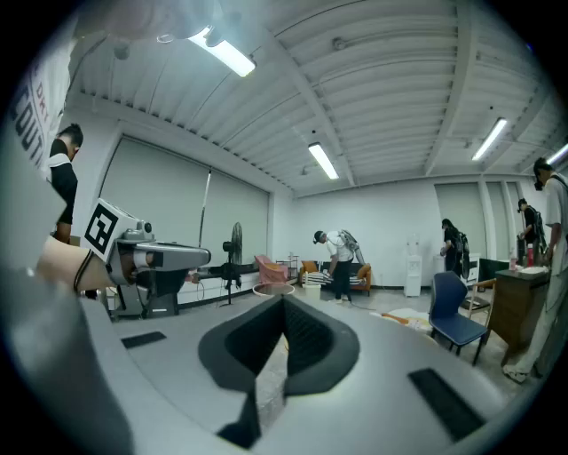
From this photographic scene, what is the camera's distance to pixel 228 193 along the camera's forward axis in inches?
106.92

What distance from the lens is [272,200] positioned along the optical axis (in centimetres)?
364.4

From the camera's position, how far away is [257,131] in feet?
6.253

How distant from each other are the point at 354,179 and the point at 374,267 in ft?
7.694

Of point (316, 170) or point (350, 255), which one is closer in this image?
point (350, 255)

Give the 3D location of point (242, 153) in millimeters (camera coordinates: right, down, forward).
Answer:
(-904, -1541, 2482)

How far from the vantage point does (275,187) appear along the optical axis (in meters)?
3.632

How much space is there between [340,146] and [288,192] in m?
2.335

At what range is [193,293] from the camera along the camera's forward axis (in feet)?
5.893

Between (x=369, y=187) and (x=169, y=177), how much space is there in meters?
4.481

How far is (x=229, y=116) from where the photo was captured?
1.568 meters

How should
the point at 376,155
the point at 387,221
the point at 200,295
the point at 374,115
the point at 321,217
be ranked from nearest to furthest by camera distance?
the point at 374,115, the point at 200,295, the point at 376,155, the point at 387,221, the point at 321,217

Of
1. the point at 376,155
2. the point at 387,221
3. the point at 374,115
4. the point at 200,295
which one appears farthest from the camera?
the point at 387,221

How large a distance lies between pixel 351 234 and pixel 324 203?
3.993 ft

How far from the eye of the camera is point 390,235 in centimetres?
281.7

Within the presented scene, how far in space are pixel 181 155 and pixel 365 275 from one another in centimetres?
425.5

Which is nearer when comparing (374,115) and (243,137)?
(374,115)

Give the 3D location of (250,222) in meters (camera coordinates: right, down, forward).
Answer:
(-0.871, -0.127, 3.189)

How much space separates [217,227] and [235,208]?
0.610 meters

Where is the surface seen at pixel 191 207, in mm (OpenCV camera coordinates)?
(-1691, -361, 2069)

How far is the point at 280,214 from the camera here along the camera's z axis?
3805mm

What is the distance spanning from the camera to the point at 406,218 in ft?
8.664

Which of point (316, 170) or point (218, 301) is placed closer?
point (218, 301)
